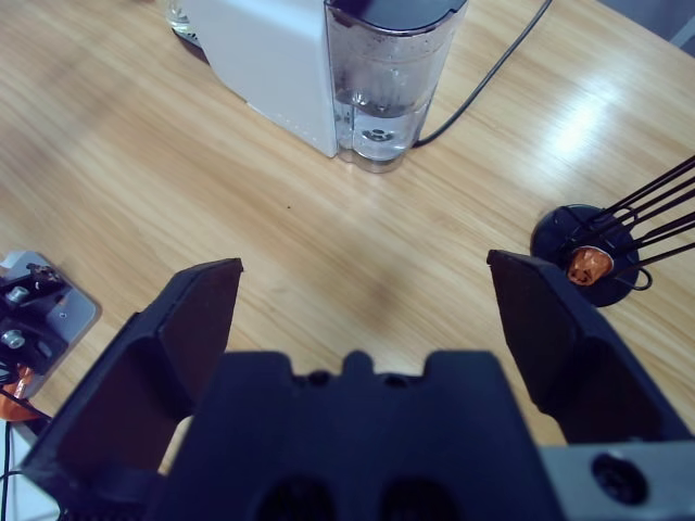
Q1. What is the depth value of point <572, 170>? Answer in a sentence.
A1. Point <572, 170> sits about 36.3 cm away.

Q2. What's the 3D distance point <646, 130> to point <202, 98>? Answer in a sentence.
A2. They're about 53.1 cm apart.

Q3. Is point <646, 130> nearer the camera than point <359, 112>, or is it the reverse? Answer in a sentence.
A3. Pretty sure it's point <359, 112>.

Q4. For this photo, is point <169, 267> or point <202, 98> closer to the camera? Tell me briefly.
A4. Point <169, 267>, by the look of it.

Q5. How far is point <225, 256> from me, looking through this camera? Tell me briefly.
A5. Around 33.4 cm.

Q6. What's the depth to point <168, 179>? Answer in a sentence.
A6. That's 35.4 cm.

